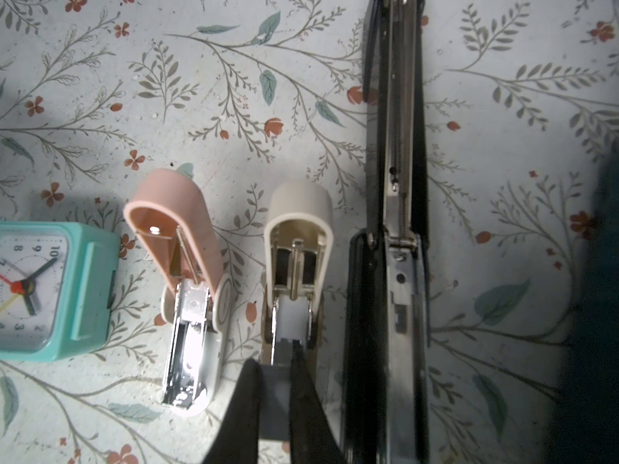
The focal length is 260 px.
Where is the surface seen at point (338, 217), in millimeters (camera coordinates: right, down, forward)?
(15, -8, 149)

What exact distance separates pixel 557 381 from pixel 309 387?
0.439 ft

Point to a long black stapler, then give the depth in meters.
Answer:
(398, 201), 0.125 meters

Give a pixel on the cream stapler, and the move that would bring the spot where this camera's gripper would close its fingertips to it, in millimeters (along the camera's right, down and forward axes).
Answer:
(298,225), offset (10, -50, -13)

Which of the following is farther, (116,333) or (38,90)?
(38,90)

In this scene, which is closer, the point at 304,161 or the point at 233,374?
the point at 233,374

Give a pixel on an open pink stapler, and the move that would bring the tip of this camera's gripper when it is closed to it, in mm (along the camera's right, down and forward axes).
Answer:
(180, 225), offset (-29, -50, -14)

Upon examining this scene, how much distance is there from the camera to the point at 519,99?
167mm

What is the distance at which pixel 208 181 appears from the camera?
148mm

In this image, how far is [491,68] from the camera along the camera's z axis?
0.556 ft

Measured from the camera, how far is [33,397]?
12.3 centimetres

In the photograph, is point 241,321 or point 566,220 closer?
point 241,321

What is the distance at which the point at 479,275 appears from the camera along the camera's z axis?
149 millimetres

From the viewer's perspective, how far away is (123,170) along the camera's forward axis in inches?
5.75

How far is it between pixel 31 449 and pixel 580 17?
38.5cm

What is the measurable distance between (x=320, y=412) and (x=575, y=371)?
0.467ft

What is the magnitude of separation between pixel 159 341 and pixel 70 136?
0.445 feet

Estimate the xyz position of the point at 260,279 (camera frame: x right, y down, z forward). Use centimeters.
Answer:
(-2.7, 2.4, 14.0)

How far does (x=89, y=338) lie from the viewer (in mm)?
117

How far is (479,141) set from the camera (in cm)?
16.1
